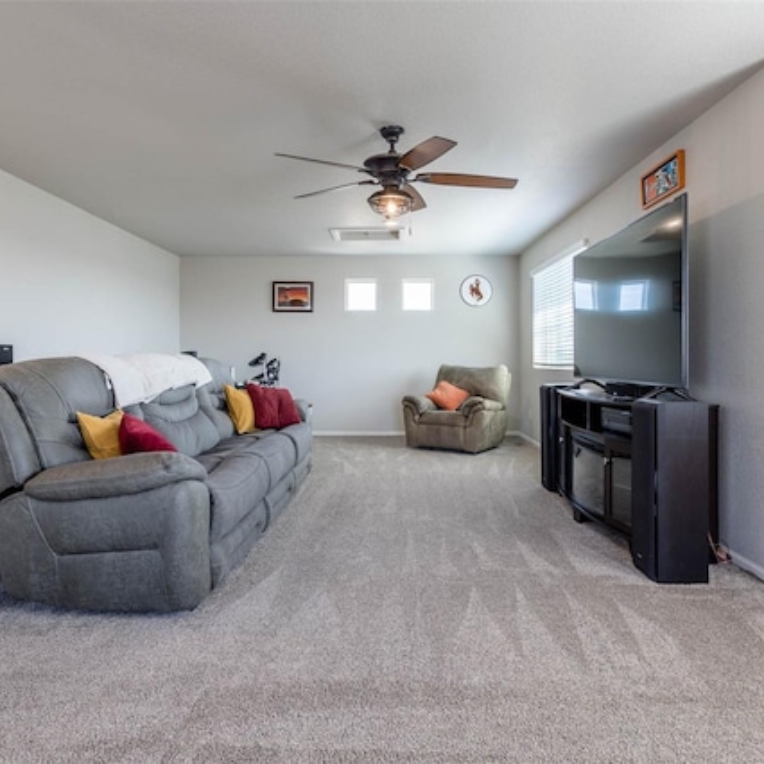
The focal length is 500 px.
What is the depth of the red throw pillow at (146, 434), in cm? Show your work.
Edges: (120, 448), (176, 448)
Physical size ≈ 26.8 cm
Apparent size = 176 - 120 = 56 px
Distance from the camera = focal length * physical size / apparent size = 500 * 26.8 / 56 = 239.3 cm
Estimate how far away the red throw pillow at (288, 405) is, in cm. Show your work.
Edges: (280, 387), (284, 428)
Physical size ≈ 35.9 cm
Apparent size = sqrt((284 - 280)^2 + (428 - 387)^2) = 41 px
Distance from the camera = focal length * physical size / apparent size = 500 * 35.9 / 41 = 437.8 cm
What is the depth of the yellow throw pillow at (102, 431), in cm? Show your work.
Edges: (98, 415), (98, 460)
Physical size ≈ 21.2 cm
Apparent size = 460 - 415 = 45 px
Distance from the camera = focal length * physical size / apparent size = 500 * 21.2 / 45 = 235.6 cm
